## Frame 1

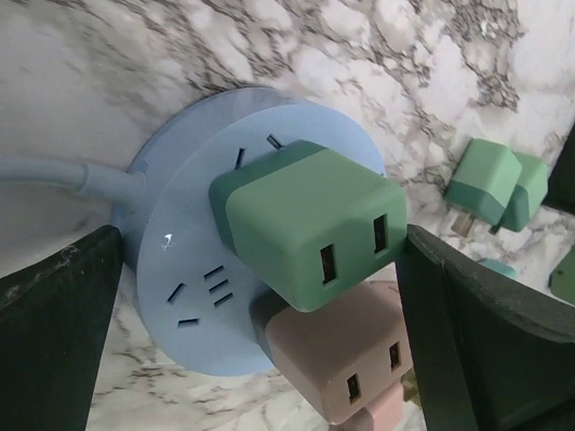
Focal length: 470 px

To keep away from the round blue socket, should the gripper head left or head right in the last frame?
Right.
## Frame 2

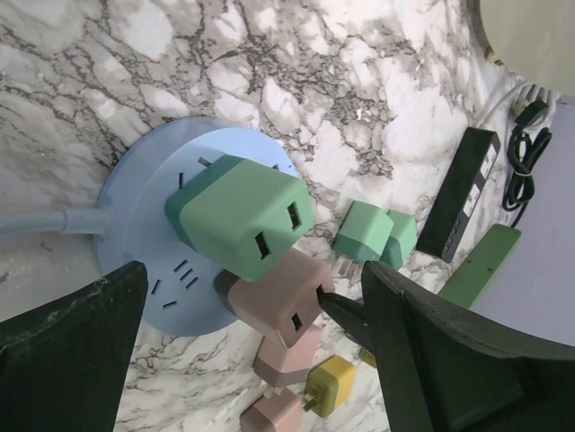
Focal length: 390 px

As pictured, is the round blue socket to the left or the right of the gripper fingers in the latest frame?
Left.
